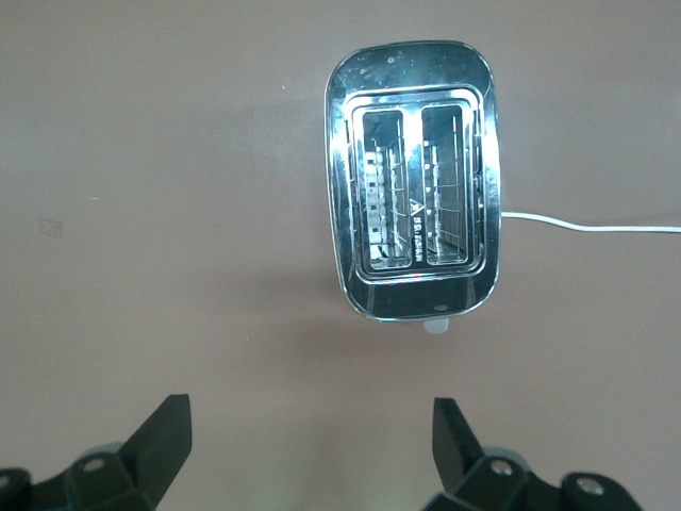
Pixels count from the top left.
> What's the range from the camera to the spot at (149, 170)? Report lengths in meters. Format: JSON
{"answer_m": 0.544}
> How much further from the lens than the spot at (465, 204) is the spot at (546, 286)? Report lengths in meters. Format: JSON
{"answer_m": 0.190}
> Is the spot at (339, 229) at a shallower depth than the spot at (92, 466)? Format: JSON
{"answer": false}
> Camera distance of the spot at (508, 84)? Report lengths in meters. Format: JSON
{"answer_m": 0.531}
> What is the distance between the camera and the spot at (66, 325)? Report lengths in meters. Format: JSON
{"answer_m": 0.575}
